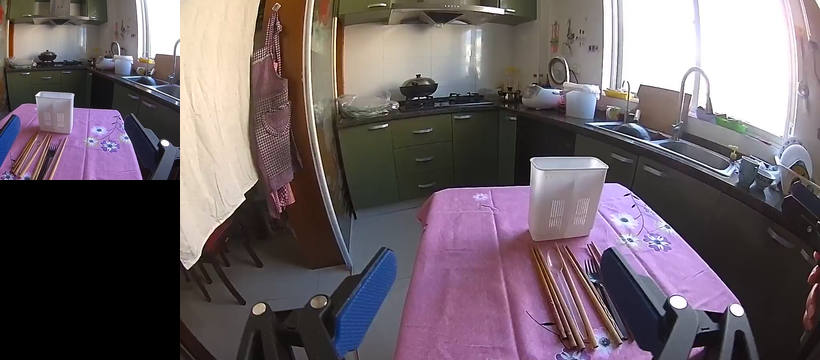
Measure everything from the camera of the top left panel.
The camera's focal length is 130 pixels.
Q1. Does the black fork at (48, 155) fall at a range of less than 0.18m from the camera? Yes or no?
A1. No

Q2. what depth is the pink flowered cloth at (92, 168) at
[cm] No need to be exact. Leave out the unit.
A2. 33

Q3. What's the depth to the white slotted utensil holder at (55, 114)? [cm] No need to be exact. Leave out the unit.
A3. 46

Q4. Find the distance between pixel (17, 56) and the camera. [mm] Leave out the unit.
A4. 2071

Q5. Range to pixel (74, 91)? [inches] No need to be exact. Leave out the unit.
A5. 83

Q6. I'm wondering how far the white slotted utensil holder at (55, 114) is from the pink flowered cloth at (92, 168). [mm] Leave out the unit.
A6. 238

